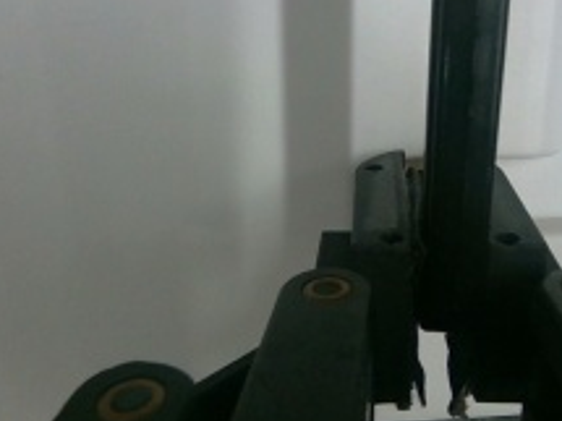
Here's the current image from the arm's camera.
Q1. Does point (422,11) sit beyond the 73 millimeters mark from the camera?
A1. yep

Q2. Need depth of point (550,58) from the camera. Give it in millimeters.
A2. 156

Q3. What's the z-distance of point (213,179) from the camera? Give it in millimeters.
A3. 173

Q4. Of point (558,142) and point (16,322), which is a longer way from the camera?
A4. point (16,322)

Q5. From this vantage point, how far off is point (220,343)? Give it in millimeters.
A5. 184

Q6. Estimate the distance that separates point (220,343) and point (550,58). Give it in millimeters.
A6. 133

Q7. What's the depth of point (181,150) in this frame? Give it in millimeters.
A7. 172

